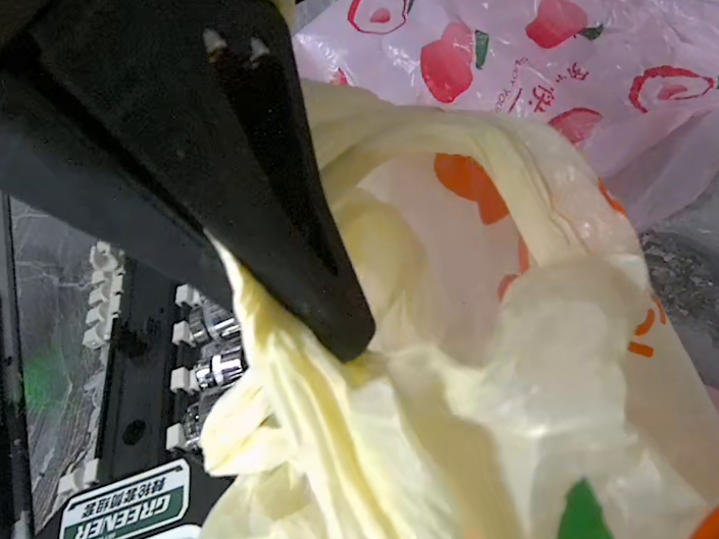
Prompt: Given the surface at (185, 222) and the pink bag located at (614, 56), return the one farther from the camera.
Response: pink bag located at (614, 56)

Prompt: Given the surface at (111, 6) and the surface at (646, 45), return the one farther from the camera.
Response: surface at (646, 45)

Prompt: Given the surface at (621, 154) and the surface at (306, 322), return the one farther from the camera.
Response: surface at (621, 154)

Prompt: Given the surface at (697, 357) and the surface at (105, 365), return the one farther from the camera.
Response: surface at (105, 365)

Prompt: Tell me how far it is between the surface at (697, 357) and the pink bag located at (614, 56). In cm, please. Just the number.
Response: 20.9

